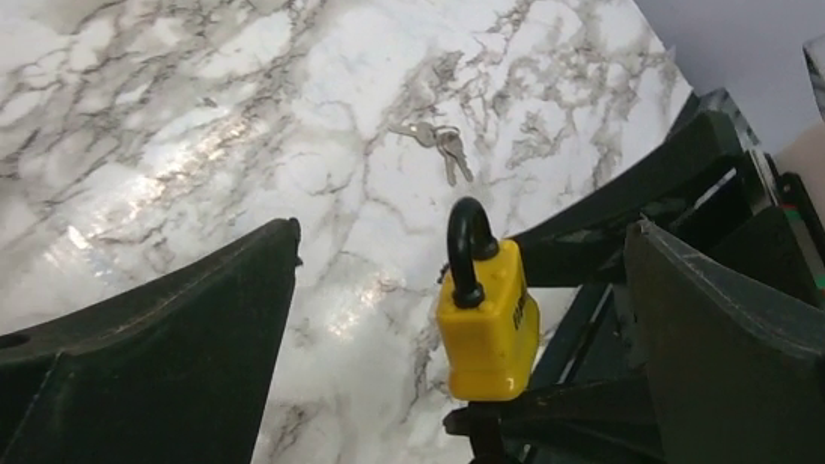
Hey, is the hand aimed at the yellow-bodied padlock to within about 2.2 centimetres?
1: Yes 2: No
2

Are the gripper fingertips closer than 70 centimetres to the key seen at 423,131?
1: Yes 2: No
1

How far off is the yellow-bodied padlock from whoever took this picture?
1: 35.4 centimetres 2: 129.4 centimetres 3: 18.5 centimetres 4: 67.7 centimetres
3

